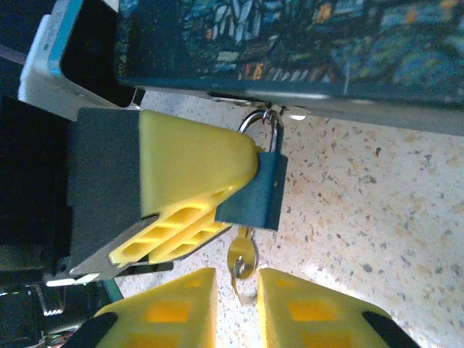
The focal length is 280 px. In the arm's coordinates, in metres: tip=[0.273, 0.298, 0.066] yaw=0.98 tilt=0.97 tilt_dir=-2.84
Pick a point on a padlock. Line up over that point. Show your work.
Padlock: at (255, 206)
Going straight down, the gripper lands at: (330, 258)
Error right in the image ~ 0.010 m, ignoring height (the point only appears left of the landing spot because of the viewpoint)
Error up in the image ~ 0.025 m
Image right, in the arm's axes = (cos(yaw), sin(yaw)) = (cos(0.98), sin(0.98)) = (0.557, 0.830)
Image up, in the arm's axes = (-sin(yaw), cos(yaw)) = (-0.830, 0.557)
Move = error right * image right + error up * image up = 0.010 * (0.557, 0.830) + 0.025 * (-0.830, 0.557) = (-0.015, 0.022) m
Goal = tip + move = (0.273, 0.298) + (-0.015, 0.022) = (0.258, 0.320) m
Length of the move = sqrt((-0.015)**2 + 0.022**2) = 0.027 m
Lined up already (within 0.02 m)? 0.027 >= 0.02, so no
